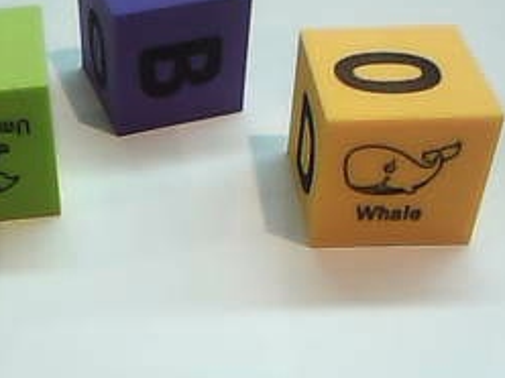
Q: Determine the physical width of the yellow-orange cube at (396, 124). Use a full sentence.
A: The real-world width of the yellow-orange cube at (396, 124) is close to 6.6 cm.
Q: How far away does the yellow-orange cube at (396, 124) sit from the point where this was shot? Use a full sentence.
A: From where the picture was taken, the yellow-orange cube at (396, 124) is about 25.9 cm away.
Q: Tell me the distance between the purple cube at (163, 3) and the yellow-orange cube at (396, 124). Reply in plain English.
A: Straight-line distance, the purple cube at (163, 3) to the yellow-orange cube at (396, 124): 9.3 cm.
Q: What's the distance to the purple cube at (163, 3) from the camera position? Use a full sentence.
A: The distance between the lens and the purple cube at (163, 3) is 31.2 cm.
